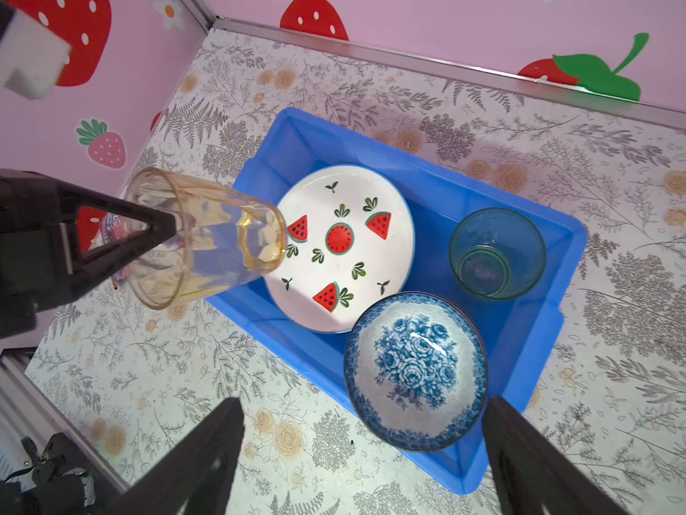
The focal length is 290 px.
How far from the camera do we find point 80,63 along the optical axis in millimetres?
520

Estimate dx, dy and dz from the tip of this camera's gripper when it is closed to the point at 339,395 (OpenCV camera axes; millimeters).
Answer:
(-8, 74, 181)

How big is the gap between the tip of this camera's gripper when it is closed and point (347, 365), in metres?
0.162

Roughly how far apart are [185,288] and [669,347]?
1.474ft

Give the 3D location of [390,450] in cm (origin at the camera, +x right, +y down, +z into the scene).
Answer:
(5.7, 21.5, 34.5)

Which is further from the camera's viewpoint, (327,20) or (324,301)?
(327,20)

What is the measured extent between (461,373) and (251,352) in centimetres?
29.8

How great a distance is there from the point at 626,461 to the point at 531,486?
1.126 ft

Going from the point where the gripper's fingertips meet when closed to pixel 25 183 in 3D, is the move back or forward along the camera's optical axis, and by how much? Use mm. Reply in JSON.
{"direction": "forward", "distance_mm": 42}

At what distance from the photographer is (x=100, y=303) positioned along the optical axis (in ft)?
1.781

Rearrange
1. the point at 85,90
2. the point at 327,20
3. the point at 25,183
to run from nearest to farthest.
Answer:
1. the point at 25,183
2. the point at 327,20
3. the point at 85,90

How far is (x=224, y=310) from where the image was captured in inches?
13.29

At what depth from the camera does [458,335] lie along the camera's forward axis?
0.819 ft

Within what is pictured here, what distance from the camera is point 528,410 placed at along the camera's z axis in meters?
0.307

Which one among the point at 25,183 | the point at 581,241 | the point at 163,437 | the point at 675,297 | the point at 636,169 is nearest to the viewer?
the point at 25,183

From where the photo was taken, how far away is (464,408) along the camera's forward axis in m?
0.230

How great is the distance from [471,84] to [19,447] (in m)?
0.880

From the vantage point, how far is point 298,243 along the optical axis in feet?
1.309

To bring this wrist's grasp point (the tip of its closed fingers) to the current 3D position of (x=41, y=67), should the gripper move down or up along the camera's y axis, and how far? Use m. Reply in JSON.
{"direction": "up", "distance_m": 0.137}

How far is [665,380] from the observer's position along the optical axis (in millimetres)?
273

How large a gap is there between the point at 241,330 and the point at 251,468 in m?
0.168

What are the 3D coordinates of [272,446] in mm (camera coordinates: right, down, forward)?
(-92, 232, 393)

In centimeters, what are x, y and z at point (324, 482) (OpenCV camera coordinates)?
(-2.1, 25.8, 36.3)

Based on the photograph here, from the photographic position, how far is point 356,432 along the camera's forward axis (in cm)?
36.2

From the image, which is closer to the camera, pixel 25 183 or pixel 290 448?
pixel 25 183

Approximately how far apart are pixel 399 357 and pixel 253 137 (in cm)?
42.5
